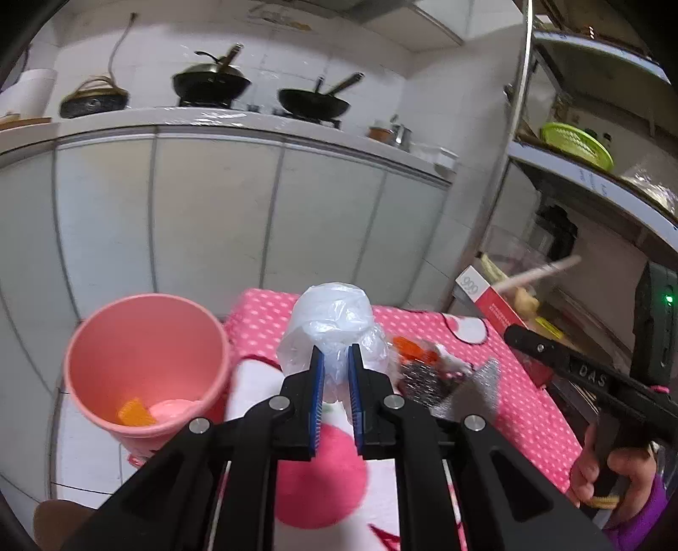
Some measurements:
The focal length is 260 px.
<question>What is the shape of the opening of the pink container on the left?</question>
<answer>Approximately circular</answer>
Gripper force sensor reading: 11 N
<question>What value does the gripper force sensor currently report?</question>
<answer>The gripper force sensor reports a value of 11 N.</answer>
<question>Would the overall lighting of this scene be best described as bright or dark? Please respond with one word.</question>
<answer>Bright</answer>
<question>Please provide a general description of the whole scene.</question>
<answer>The photograph shows a kitchen in which pans rest along a counter above pale cabinet panels, with a metal-framed shelving unit on the right. Below the counter, a pink container stands beside a pink and white patterned cloth holding a translucent white plastic bag and assorted crumpled items. Black gripper jaws extend into the foreground, and a hand holds a black device at the right edge.</answer>
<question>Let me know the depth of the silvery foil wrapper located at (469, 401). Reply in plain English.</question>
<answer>Close to 25.9 cm.</answer>
